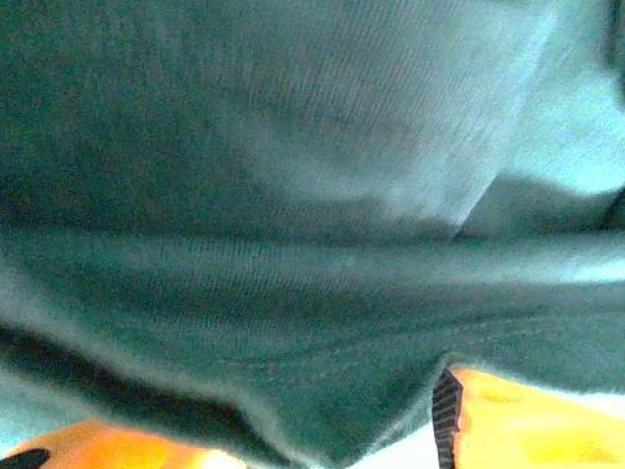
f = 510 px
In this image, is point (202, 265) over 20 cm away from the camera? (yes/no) No
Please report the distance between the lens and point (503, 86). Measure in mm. 85 mm
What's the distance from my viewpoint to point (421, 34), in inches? 2.9 in
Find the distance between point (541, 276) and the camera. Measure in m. 0.115 m
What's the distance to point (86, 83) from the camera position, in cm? 6.8 cm
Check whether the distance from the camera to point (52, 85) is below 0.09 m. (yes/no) Yes
